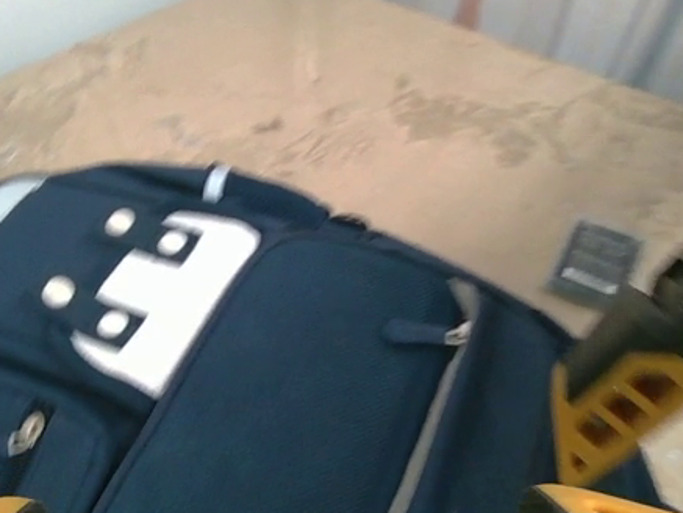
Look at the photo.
The point at (443, 310) — depth? Answer: 12.3 in
Hey, which is nearer the camera, the point at (377, 55) or the point at (150, 365)? Answer: the point at (150, 365)
The point at (443, 310) to the point at (197, 351), how far? Answer: 4.9 in
Estimate how far from the lens the point at (416, 460) is. Answer: 10.1 in
How far into the scene is the point at (197, 351), counting from the camera? Answer: 11.0 in
Who's closer to the camera, the point at (333, 44) or the point at (53, 210)? Answer: the point at (53, 210)
